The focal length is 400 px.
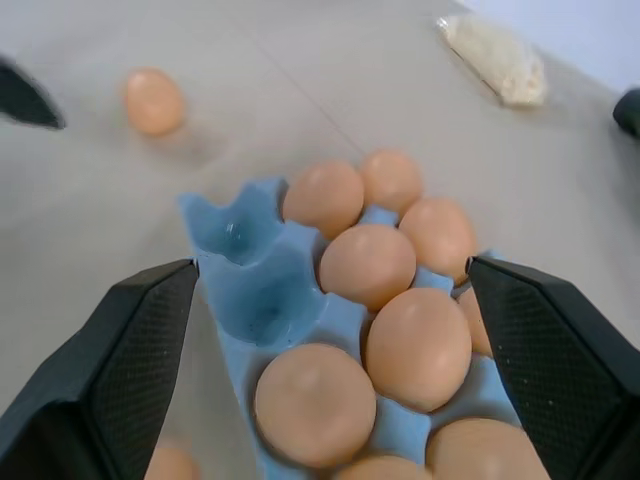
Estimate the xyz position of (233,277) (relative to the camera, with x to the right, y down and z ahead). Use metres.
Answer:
(-0.036, 0.018, 0.179)

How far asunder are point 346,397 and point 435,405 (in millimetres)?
39

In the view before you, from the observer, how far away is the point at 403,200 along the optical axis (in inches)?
8.82

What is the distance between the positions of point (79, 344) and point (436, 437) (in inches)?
4.96

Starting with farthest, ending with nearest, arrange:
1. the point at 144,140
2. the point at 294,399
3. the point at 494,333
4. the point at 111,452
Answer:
the point at 144,140, the point at 294,399, the point at 494,333, the point at 111,452

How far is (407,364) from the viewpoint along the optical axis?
141mm

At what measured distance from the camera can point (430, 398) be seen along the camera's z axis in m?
0.141

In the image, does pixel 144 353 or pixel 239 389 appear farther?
pixel 239 389

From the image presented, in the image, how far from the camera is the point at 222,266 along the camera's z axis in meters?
0.176

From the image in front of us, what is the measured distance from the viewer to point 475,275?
10.1 cm

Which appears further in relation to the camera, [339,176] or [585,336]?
[339,176]

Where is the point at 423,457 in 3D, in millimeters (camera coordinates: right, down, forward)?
(37, 74, 131)

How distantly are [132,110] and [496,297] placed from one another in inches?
10.97

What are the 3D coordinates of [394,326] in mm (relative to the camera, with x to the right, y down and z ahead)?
(31, 34, 151)

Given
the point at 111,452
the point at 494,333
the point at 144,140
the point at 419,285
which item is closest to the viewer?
the point at 111,452

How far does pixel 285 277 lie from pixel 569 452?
137 mm

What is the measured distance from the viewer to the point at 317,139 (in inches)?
12.65

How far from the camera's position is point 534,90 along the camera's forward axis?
16.65 inches

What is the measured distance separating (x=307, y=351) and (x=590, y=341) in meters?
0.093

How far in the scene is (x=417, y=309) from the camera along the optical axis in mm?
152

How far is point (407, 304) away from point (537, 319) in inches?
3.31

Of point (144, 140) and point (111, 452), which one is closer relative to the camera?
point (111, 452)

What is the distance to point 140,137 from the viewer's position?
28.8 cm
